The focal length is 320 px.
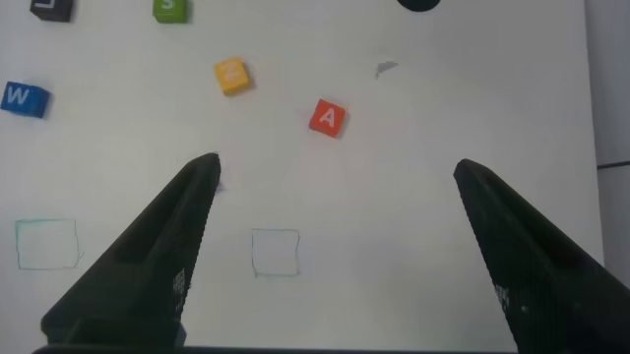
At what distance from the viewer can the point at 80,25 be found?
0.336 meters

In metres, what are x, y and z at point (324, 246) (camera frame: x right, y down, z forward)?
(0.012, 0.069, 0.335)

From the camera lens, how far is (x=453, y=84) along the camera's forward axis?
0.359 meters

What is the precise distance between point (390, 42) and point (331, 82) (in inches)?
3.24

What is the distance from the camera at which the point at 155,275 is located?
0.074 m

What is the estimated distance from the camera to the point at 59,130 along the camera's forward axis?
32.7 cm

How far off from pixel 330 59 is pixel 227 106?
123 mm

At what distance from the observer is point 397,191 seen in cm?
34.5

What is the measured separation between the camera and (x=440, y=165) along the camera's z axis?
35.0 cm

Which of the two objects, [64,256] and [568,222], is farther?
[568,222]

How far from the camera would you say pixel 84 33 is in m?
0.336

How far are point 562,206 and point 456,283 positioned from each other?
0.152m

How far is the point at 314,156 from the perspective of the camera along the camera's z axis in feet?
1.123

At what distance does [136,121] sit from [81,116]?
5.7 centimetres

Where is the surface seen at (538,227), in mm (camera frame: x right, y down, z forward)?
(65, 13, 90)

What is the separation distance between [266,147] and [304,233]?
0.328ft

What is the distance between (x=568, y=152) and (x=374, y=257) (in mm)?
254

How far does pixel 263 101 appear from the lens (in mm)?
343

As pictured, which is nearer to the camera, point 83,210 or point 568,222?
point 83,210

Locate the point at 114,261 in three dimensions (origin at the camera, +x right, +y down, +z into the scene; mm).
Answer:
(-46, 19, 74)
